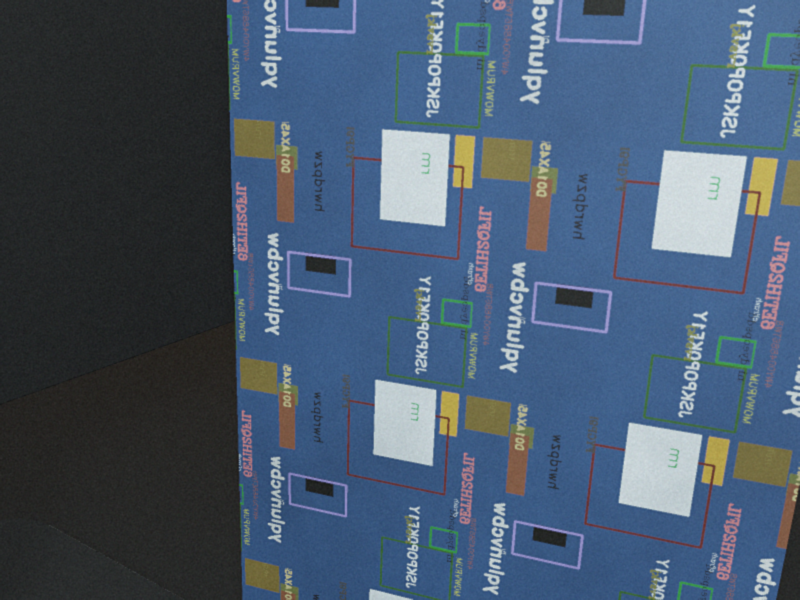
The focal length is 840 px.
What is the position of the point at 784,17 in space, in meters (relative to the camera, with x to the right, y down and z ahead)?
(0.097, -0.071, 0.213)

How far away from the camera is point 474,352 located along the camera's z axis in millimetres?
266

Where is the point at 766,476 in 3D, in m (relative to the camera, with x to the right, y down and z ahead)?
(0.107, 0.052, 0.247)

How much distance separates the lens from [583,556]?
27.4 centimetres

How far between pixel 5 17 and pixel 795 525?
449mm

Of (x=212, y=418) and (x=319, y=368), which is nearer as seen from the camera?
(x=319, y=368)

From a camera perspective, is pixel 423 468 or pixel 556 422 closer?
pixel 556 422

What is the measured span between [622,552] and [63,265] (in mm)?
229

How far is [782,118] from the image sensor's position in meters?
0.219

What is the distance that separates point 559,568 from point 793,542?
23.2 cm

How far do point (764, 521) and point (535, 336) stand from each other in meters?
0.087

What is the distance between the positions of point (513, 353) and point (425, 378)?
3.1cm

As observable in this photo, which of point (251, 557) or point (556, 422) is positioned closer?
point (556, 422)

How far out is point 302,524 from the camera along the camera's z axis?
1.008ft

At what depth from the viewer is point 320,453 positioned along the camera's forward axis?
29.6 cm

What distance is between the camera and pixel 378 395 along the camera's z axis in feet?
0.924

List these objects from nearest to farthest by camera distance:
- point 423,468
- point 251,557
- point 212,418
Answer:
point 423,468 → point 251,557 → point 212,418

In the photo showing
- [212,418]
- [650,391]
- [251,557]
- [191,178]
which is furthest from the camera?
[212,418]

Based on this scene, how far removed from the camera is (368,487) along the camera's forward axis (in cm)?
29.3

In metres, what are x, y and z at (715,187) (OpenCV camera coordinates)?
(0.086, -0.031, 0.229)

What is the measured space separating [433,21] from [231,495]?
1.033 ft

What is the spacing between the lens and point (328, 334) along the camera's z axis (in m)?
0.281

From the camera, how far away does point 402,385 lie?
0.278 meters
